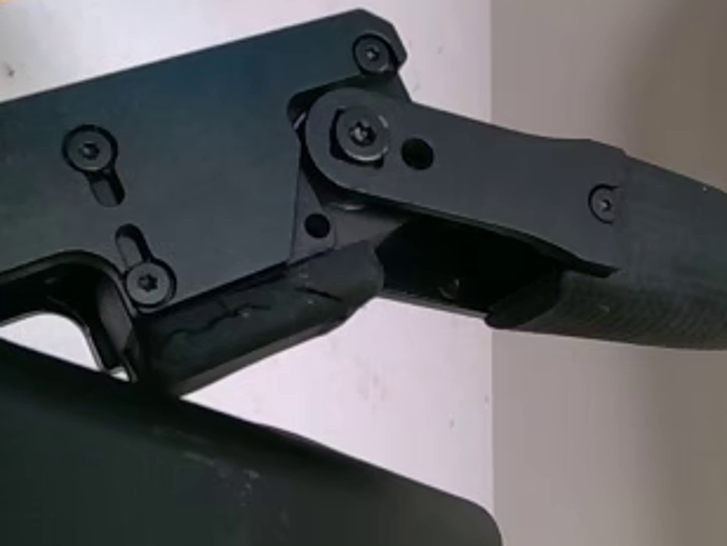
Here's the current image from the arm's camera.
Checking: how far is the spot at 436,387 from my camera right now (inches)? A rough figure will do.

The camera is 28 in from the spot at 436,387.

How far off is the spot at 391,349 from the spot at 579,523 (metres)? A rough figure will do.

About 0.32 m, straight-line.

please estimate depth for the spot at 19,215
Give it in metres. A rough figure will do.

Depth: 0.08 m.

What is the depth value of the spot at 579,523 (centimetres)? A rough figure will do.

Roughly 83 cm.

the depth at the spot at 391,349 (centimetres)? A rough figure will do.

Around 63 cm.

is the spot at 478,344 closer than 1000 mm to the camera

Yep.

